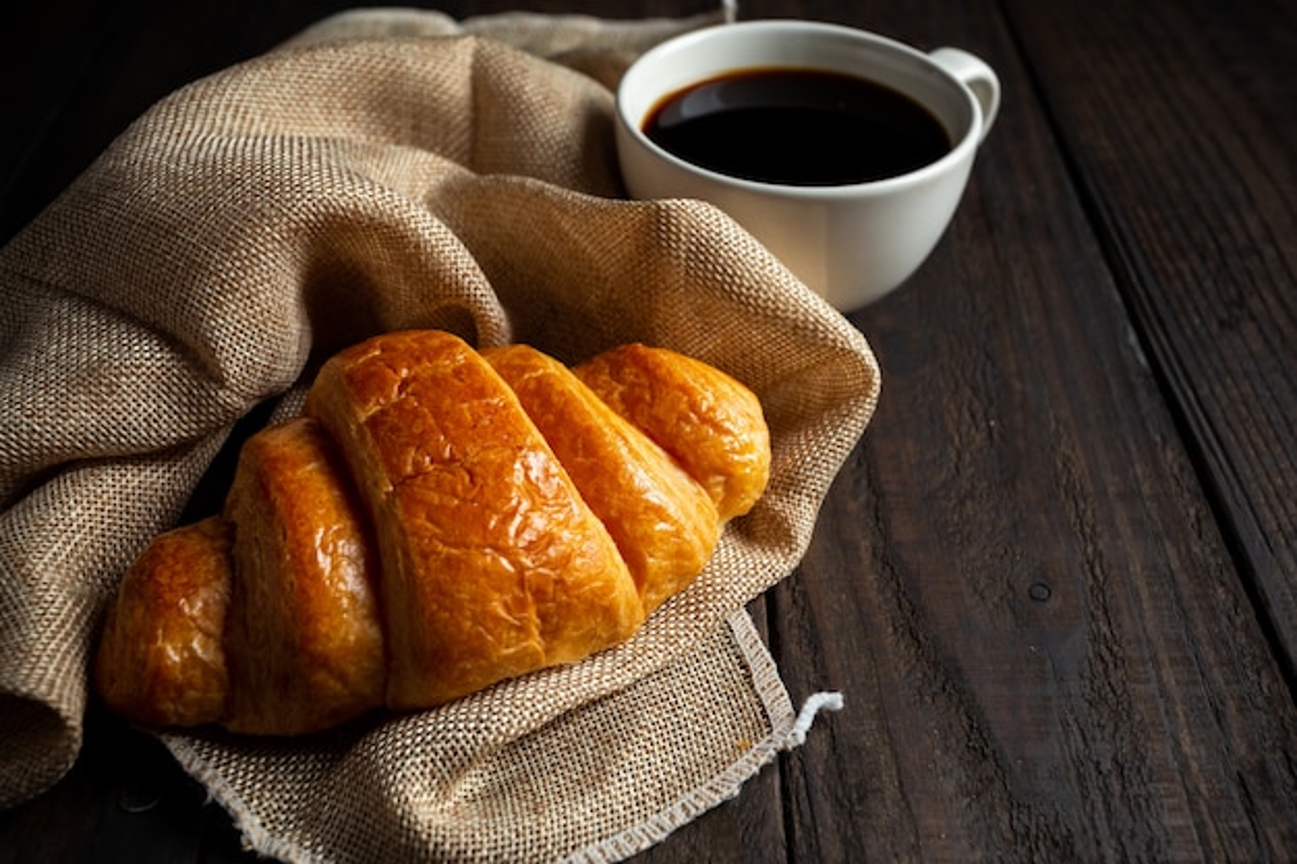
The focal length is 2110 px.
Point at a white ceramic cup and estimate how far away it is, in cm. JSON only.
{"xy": [817, 216], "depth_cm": 52.0}
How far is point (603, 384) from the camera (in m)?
0.481
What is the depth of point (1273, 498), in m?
0.526
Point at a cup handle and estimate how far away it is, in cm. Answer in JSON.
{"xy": [972, 79], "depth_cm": 57.7}
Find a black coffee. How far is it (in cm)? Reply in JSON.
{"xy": [798, 127], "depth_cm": 56.2}
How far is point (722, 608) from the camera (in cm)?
47.9
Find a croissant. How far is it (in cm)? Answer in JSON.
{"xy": [434, 531], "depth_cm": 43.6}
